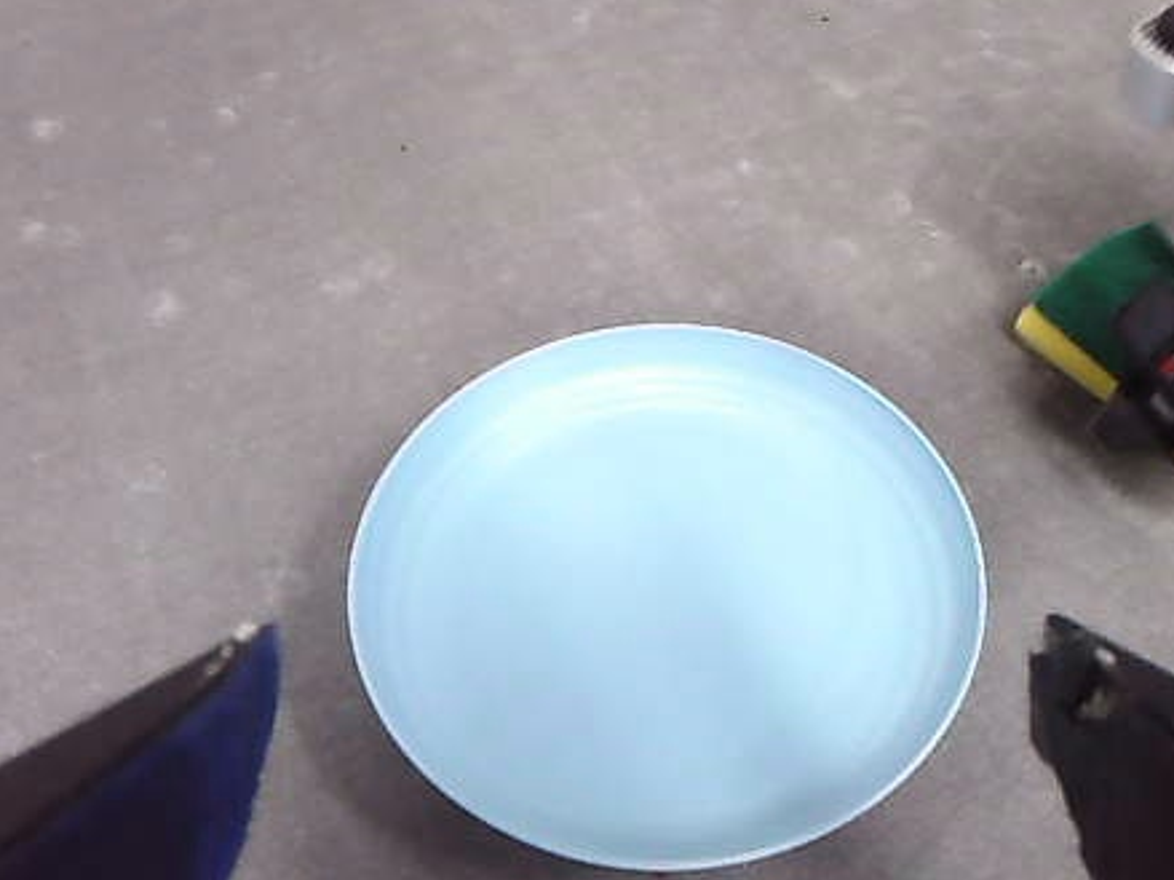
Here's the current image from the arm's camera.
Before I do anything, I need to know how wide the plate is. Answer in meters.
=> about 0.198 m
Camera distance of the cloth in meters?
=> about 0.404 m
